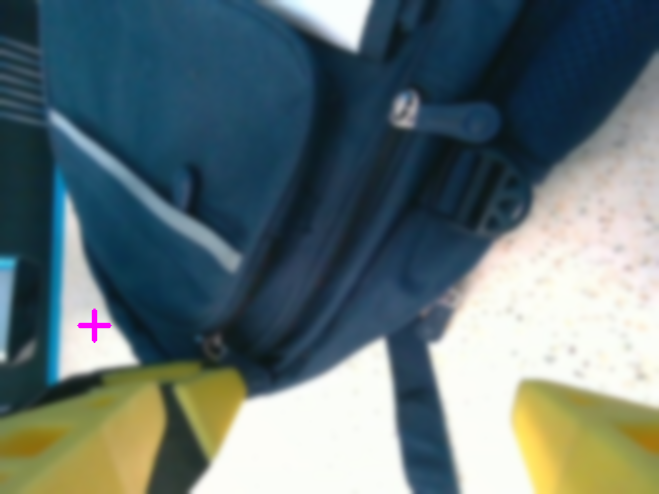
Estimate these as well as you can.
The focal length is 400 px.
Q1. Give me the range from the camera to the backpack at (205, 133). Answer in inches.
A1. 7.1 inches

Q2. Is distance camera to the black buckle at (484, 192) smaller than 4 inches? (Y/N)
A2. N

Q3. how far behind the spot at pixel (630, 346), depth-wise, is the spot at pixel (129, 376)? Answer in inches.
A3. 1.5 inches

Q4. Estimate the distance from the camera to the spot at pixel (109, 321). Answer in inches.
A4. 18.2 inches

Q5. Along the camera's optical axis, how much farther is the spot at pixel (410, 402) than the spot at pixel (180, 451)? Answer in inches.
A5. 2.2 inches

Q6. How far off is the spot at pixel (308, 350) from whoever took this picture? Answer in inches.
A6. 7.8 inches

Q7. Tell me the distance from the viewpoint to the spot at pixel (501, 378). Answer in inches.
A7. 7.4 inches

